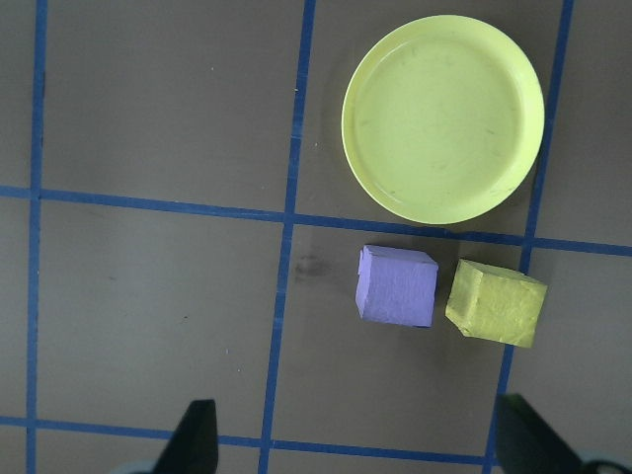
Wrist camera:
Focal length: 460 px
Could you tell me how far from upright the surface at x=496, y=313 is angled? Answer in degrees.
89°
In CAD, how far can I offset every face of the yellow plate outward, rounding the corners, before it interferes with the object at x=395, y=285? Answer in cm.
3 centimetres
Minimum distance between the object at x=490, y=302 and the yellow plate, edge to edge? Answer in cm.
4 centimetres
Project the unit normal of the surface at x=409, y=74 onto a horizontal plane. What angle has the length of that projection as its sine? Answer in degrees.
2°
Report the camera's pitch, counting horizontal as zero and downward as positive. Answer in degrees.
81°
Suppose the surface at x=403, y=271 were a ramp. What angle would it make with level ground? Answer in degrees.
1°
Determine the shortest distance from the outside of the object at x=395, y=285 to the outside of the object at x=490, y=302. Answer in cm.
3 centimetres
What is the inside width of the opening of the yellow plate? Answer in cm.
17 centimetres
